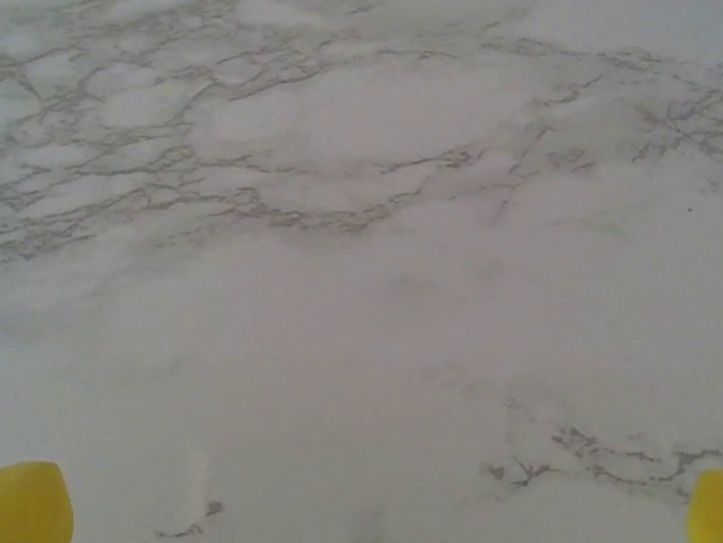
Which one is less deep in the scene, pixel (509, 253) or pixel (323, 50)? pixel (509, 253)
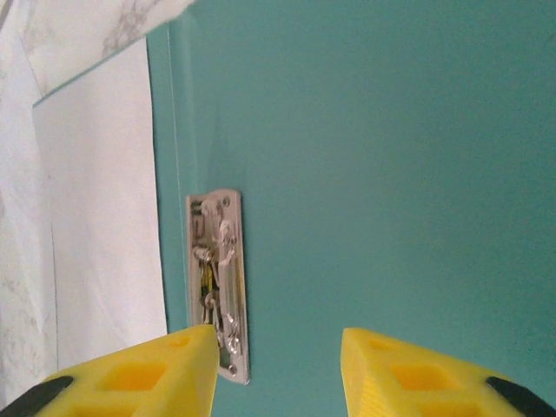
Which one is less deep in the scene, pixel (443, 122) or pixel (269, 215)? pixel (443, 122)
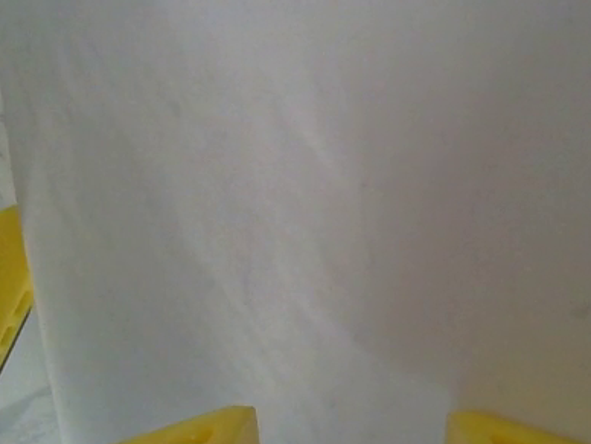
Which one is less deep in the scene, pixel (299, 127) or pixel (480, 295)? pixel (480, 295)
